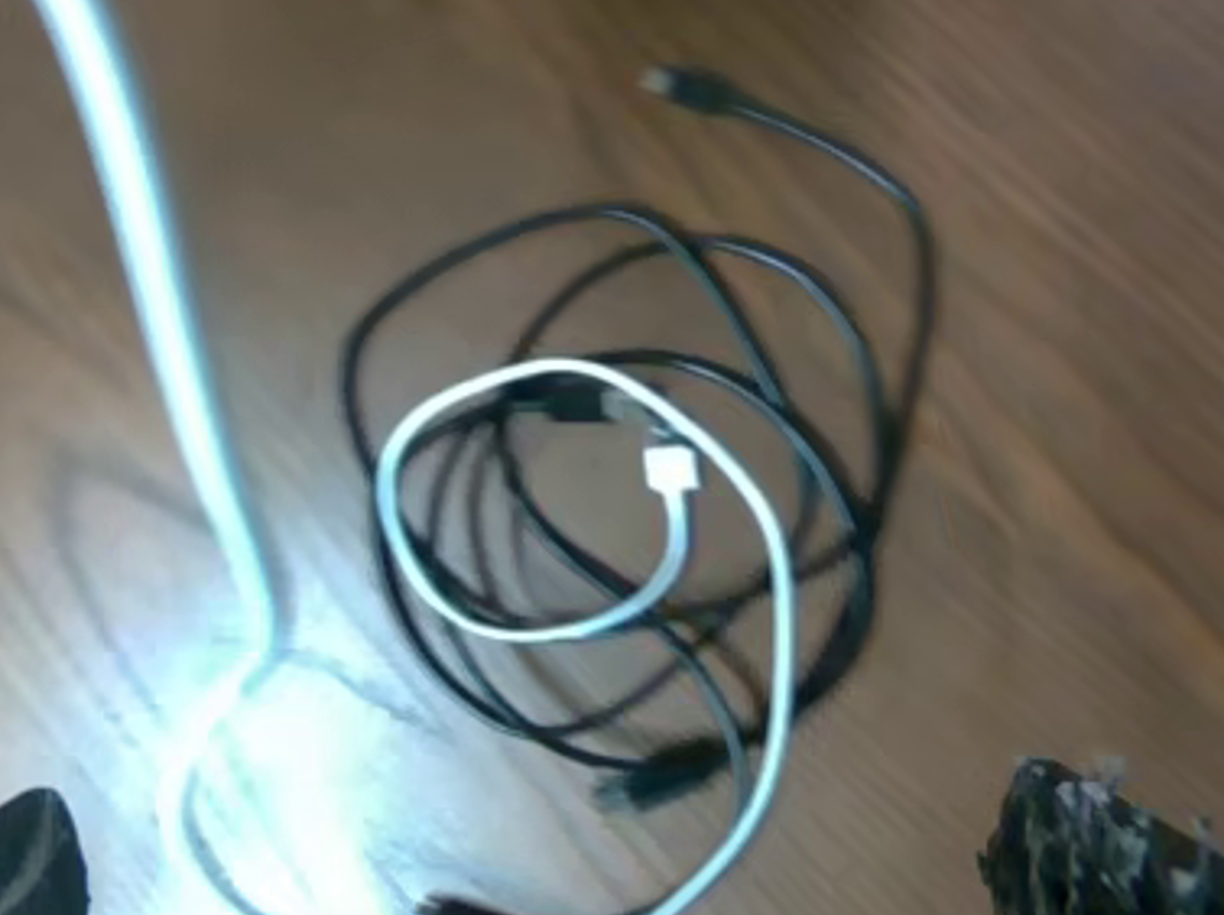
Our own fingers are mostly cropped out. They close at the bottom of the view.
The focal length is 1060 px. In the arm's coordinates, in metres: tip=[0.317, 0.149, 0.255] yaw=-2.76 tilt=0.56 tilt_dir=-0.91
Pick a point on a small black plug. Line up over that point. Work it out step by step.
Small black plug: at (683, 767)
Where the gripper would land: (646, 691)
Offset right in the image ≈ 0.013 m
Offset up in the image ≈ -0.025 m
Image right, in the arm's axes = (cos(yaw), sin(yaw)) = (cos(-2.76), sin(-2.76)) = (-0.928, -0.372)
Image up, in the arm's axes = (-sin(yaw), cos(yaw)) = (0.372, -0.928)
Move = offset right * image right + offset up * image up = 0.013 * (-0.928, -0.372) + (-0.025) * (0.372, -0.928) = (-0.021, 0.018) m
New position = tip + move = (0.317, 0.149) + (-0.021, 0.018) = (0.296, 0.167) m
Distance to move = sqrt((-0.021)^2 + 0.018^2) = 0.028 m
Lined up before moving (within 0.02 m)? 0.028 >= 0.02, so no
